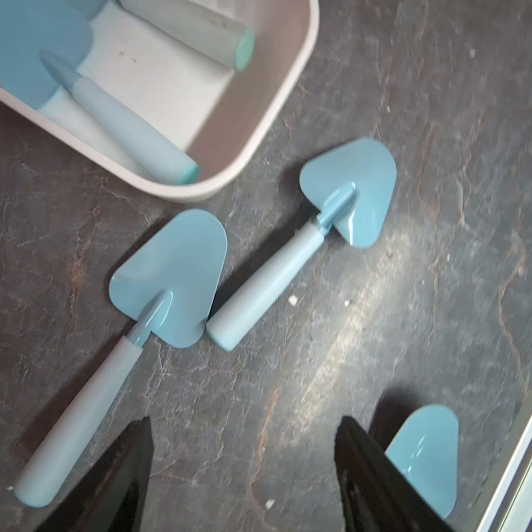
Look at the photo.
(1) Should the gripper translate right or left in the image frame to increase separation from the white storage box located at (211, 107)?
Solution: Right
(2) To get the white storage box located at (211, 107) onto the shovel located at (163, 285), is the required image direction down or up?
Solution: Down
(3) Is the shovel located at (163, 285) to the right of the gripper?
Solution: No
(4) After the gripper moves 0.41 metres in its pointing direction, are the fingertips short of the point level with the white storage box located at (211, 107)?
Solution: No
